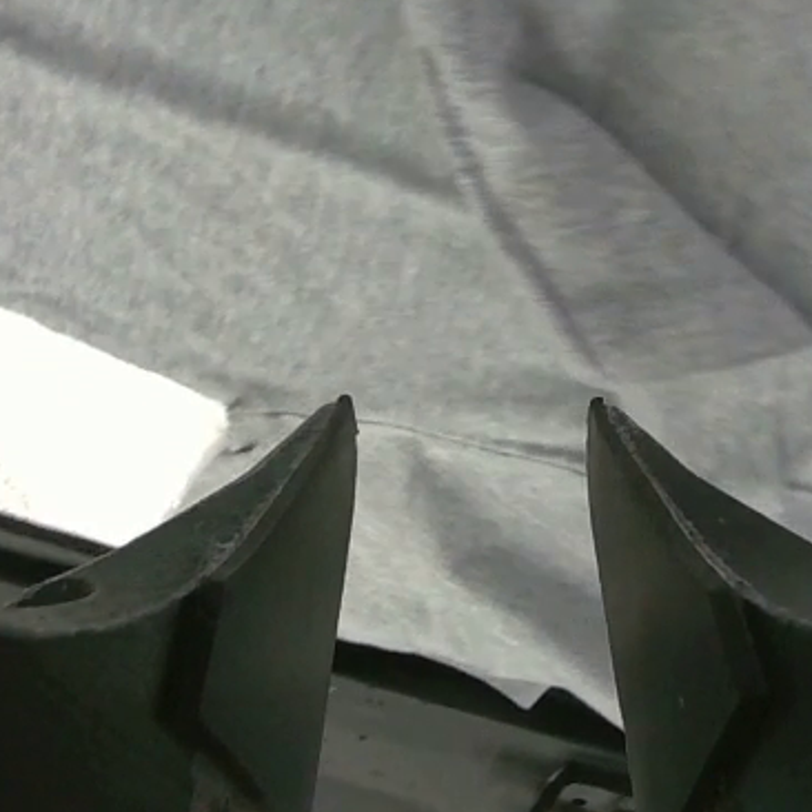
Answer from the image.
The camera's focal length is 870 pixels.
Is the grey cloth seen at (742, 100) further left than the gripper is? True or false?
false
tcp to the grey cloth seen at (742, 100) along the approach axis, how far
8.2 cm
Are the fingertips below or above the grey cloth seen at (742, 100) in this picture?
below
